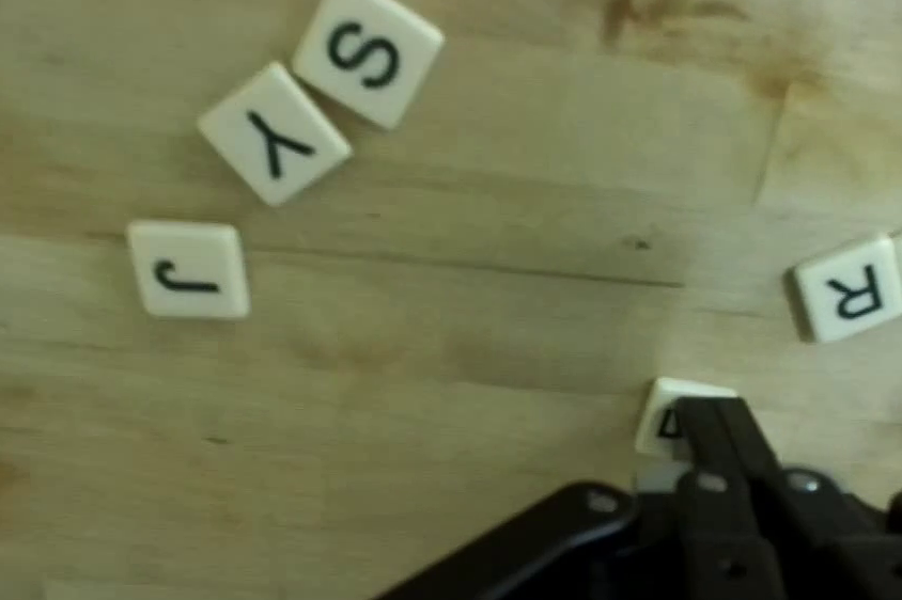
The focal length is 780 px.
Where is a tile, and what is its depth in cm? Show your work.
Location: (267, 128)
Opposite edges: (236, 170), (313, 104)
Size in the image = sqrt((313 - 236)**2 + (170 - 104)**2) = 101 px
True size ~ 1.9 cm
Distance = focal length * true size / size in the image = 780 * 1.9 / 101 = 14.7 cm
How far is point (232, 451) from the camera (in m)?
0.18
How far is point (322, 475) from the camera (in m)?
0.18
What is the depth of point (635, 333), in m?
0.17
